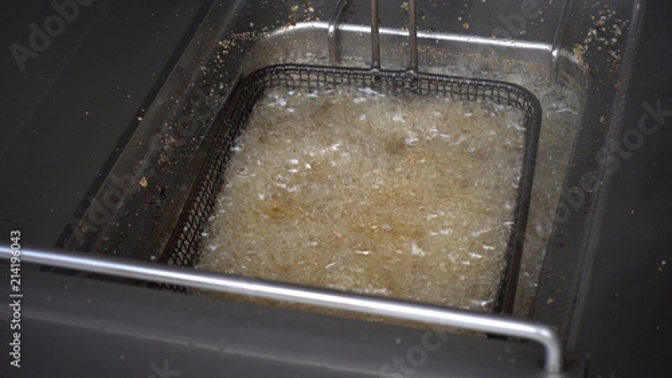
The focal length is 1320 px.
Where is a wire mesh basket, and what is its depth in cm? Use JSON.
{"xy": [355, 78], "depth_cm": 91.4}
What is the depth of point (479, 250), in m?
0.808
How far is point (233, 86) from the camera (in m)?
0.915
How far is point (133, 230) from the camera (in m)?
0.826
